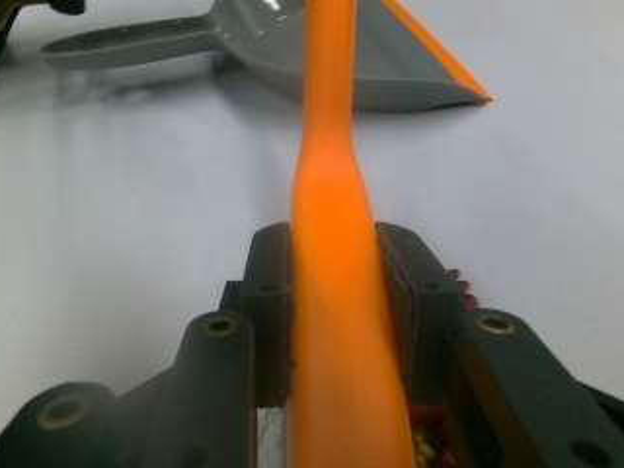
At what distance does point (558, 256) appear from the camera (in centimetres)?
18.1

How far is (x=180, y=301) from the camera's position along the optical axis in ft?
0.567

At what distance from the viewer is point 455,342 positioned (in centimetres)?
7.0

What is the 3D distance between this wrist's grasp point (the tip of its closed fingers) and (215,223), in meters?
0.102

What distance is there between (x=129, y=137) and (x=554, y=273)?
0.231 meters

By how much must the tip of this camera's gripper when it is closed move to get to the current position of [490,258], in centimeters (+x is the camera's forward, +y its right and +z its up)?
(6.8, 7.1, -0.4)

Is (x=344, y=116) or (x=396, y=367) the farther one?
(x=344, y=116)

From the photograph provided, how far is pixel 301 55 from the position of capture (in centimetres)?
29.3

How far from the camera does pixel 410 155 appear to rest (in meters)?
0.226

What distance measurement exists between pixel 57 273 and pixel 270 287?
152mm

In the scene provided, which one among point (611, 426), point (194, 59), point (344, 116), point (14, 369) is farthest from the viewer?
point (194, 59)

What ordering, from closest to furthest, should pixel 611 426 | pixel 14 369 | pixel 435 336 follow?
pixel 611 426, pixel 435 336, pixel 14 369

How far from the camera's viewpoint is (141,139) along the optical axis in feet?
0.807

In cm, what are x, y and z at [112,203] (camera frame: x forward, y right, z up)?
(21.2, -10.2, 1.5)

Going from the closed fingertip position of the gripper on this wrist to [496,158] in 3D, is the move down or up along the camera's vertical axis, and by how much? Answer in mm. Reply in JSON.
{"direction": "up", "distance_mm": 45}

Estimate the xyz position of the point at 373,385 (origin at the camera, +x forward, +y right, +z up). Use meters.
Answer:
(0.074, 0.011, -0.026)

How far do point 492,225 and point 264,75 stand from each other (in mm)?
153

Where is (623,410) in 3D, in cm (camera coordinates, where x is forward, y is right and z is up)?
(6.2, 4.5, -2.5)

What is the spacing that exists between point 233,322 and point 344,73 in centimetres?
6.4

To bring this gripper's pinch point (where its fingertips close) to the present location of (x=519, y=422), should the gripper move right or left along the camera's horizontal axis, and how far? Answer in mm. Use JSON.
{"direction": "right", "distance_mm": 20}

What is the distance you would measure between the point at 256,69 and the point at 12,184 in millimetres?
152

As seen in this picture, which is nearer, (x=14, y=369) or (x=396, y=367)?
(x=396, y=367)

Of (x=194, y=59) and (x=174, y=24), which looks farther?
(x=194, y=59)

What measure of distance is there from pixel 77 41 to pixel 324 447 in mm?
273

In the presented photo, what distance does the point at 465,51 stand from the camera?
0.292 meters

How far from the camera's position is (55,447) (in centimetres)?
4.9

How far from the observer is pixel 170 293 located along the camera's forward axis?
0.577ft
